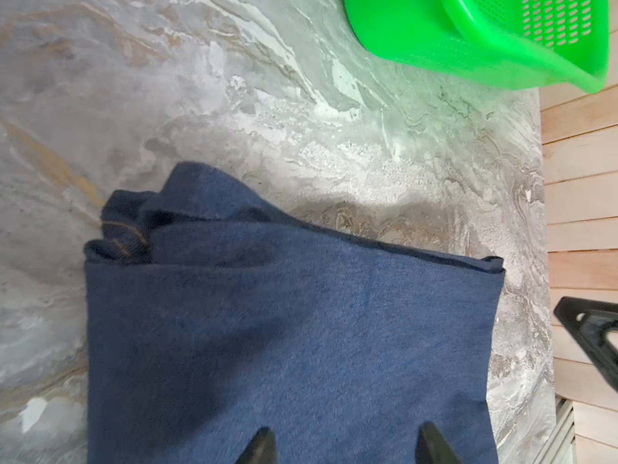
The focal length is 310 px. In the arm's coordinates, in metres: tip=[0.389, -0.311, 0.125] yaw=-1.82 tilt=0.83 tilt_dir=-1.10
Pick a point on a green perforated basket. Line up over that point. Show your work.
Green perforated basket: pixel (463, 52)
Spot straight below the gripper: (220, 367)
Error right in the image ≈ 0.153 m
Error up in the image ≈ 0.206 m
Image right, in the arm's axes = (cos(yaw), sin(yaw)) = (cos(-1.82), sin(-1.82)) = (-0.247, -0.969)
Image up, in the arm's axes = (-sin(yaw), cos(yaw)) = (0.969, -0.247)
Move = error right × image right + error up × image up = 0.153 × (-0.247, -0.969) + 0.206 × (0.969, -0.247) = (0.162, -0.199) m
New position = tip + move = (0.389, -0.311) + (0.162, -0.199) = (0.551, -0.510) m
Distance to move = √(0.162² + (-0.199)²) = 0.257 m
Already lined up (within 0.02 m)? 0.257 ≥ 0.02, so no
